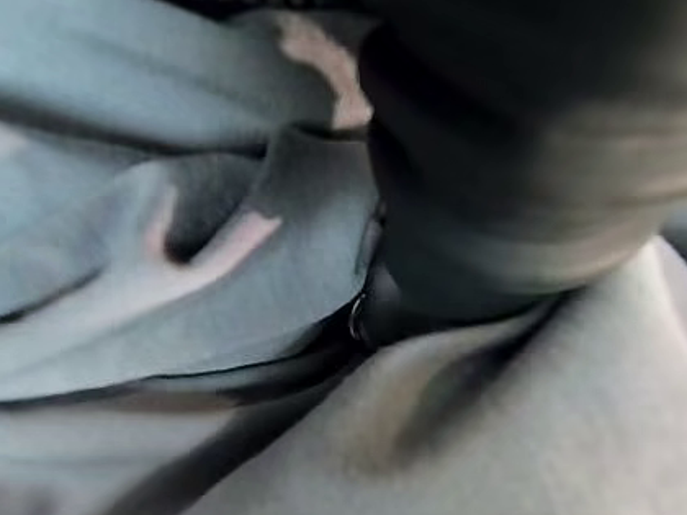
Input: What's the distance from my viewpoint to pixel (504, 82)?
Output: Roughly 3 inches from the viewpoint.
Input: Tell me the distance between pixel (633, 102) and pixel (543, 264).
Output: 1 inch or so.
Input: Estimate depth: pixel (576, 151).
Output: I'd estimate 3 inches.
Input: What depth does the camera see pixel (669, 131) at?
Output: Looks like 3 inches.
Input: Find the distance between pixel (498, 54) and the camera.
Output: It's about 3 inches away.
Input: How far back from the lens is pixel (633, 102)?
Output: 3 inches from the camera.
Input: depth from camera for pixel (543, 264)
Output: It's roughly 3 inches from the lens.
